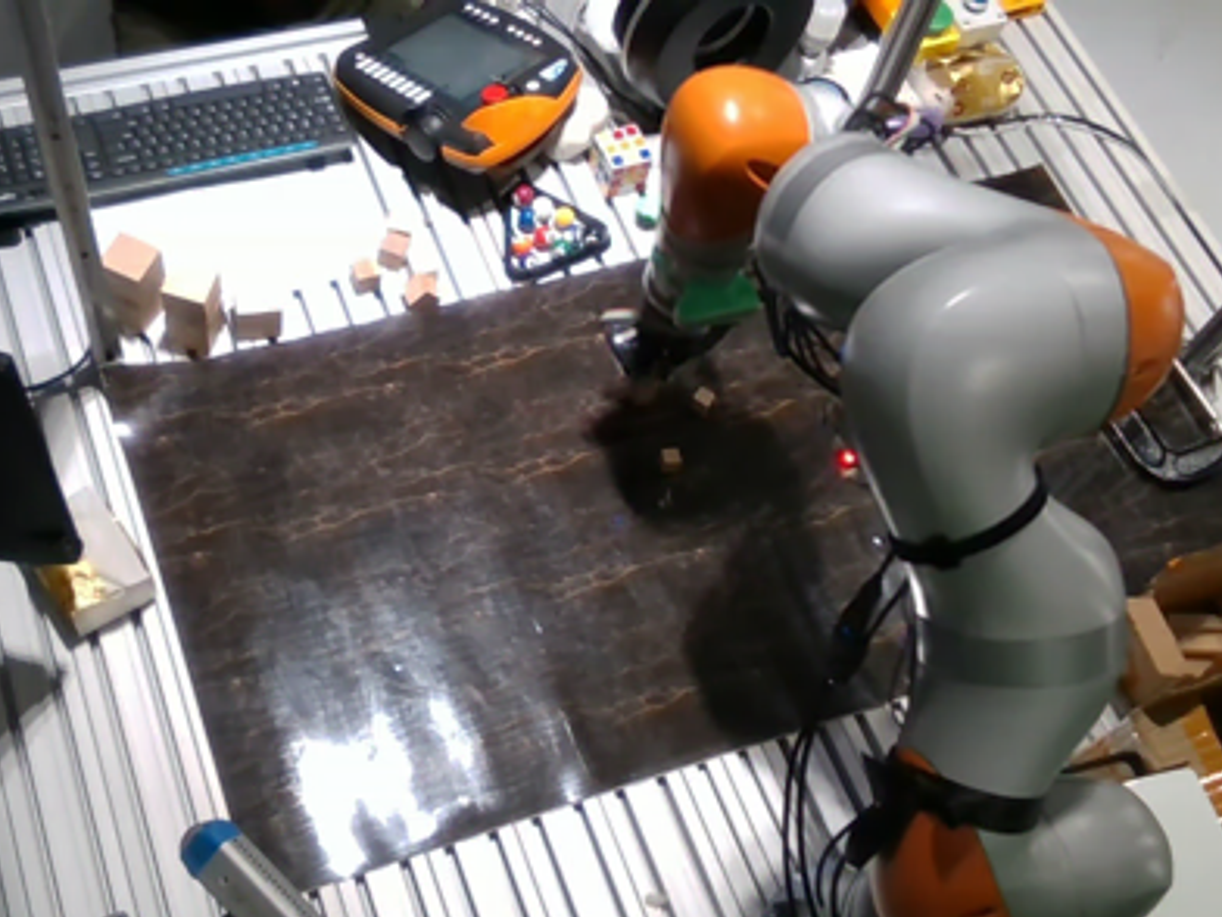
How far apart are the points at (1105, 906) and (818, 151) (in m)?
0.57
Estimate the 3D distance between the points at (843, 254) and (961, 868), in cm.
42.9
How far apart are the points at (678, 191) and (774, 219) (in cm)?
18.4
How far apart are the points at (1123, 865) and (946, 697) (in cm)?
17.8
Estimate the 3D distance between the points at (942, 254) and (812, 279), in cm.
9.3
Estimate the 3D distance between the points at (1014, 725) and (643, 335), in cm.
64.9
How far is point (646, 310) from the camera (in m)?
1.42
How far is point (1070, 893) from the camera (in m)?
0.95
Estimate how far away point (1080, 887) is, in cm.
95.3
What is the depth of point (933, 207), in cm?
97.0
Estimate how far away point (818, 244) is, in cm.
100.4
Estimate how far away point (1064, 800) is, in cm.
99.6
